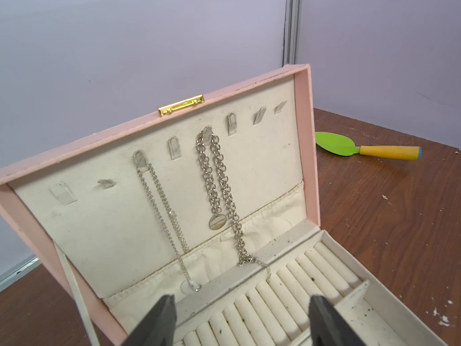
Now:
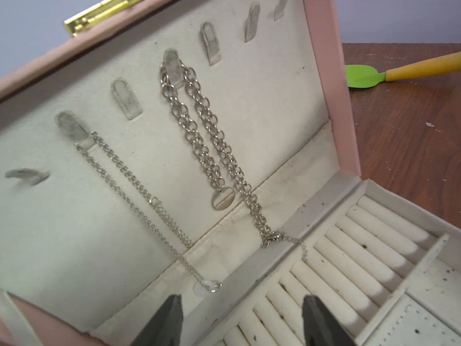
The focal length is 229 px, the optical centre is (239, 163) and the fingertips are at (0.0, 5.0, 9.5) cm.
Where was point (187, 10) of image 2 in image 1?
[222, 104]
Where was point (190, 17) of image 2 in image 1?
[223, 108]
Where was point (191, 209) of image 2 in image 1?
[194, 225]
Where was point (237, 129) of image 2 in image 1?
[237, 177]
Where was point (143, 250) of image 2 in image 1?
[155, 247]
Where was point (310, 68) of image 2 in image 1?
[293, 145]
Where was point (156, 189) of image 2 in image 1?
[175, 206]
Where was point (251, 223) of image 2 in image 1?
[233, 244]
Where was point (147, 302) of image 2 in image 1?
[147, 286]
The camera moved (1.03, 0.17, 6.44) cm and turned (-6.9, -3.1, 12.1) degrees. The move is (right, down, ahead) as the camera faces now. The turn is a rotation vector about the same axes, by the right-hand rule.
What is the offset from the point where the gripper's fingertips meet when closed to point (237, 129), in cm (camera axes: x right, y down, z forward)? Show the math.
Match in image 1: (237, 177)
Lens distortion: small, but non-square pixels can throw off triangulation
Depth ≈ 18.2 cm
Right of the camera ≈ -0.1 cm
Down from the camera ≈ -2.5 cm
Offset = (right, down, depth) − fingertips = (-0.1, -2.5, 18.2) − (0.0, 5.0, 9.5) = (-0.1, -7.5, 8.7) cm
If I closed now, would that point be between the fingertips? no
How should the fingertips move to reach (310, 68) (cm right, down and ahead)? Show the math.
Match in image 1: (293, 145)
Lens distortion: small, but non-square pixels can throw off triangulation
Depth ≈ 20.2 cm
Right of the camera ≈ 6.3 cm
Down from the camera ≈ -7.9 cm
Offset = (right, down, depth) − fingertips = (6.3, -7.9, 20.2) − (0.0, 5.0, 9.5) = (6.3, -12.9, 10.7) cm
If I closed now, would that point be between the fingertips? no
